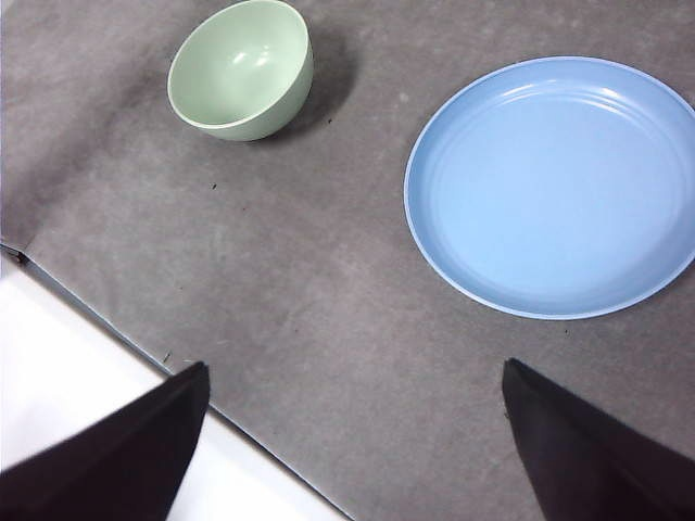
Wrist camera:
Answer right or left: which side of the green bowl near x=242, y=70 is the gripper on in the image? Answer in JSON.
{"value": "right"}
Going by the image alone, is the green bowl near x=242, y=70 on the right or the left of the blue plate near x=551, y=174? Answer in JSON.
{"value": "left"}
Toward the green bowl near x=242, y=70, does the blue plate near x=551, y=174 need to move up or down in the image? Answer in JSON.
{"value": "up"}
Is 20 inches of forward travel enough to carry the fingertips beyond the point where they line up with the blue plate near x=551, y=174? Answer in JSON.
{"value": true}
